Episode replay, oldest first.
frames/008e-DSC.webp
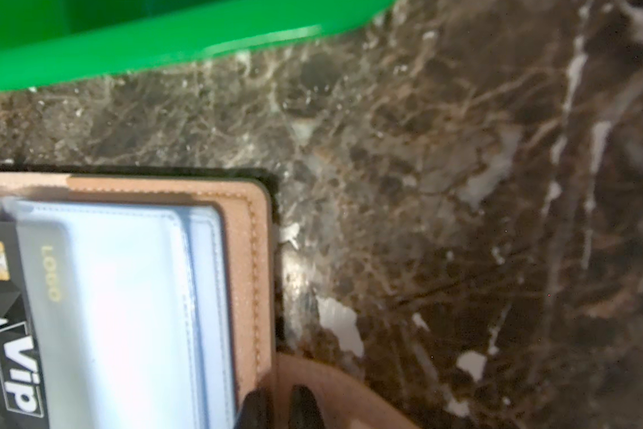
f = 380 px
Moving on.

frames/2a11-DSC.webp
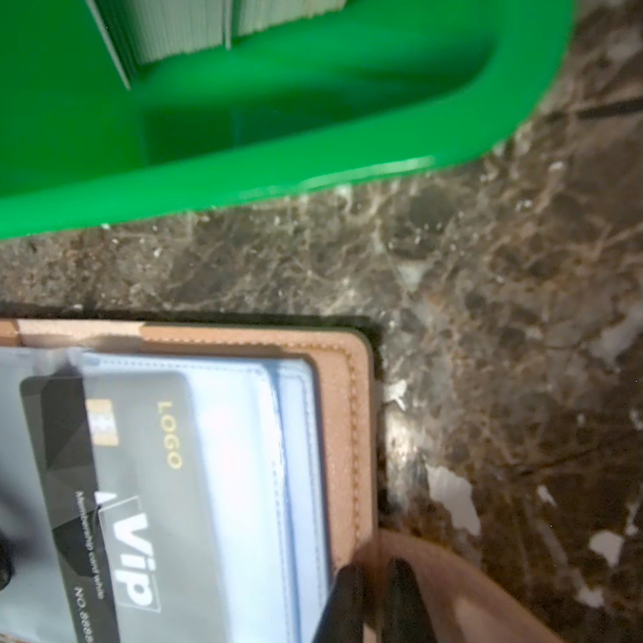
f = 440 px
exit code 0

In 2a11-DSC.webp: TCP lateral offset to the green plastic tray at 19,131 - Left 0.060 m.
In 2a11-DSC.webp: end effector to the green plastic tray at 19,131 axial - 0.023 m.
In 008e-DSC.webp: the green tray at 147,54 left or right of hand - Left.
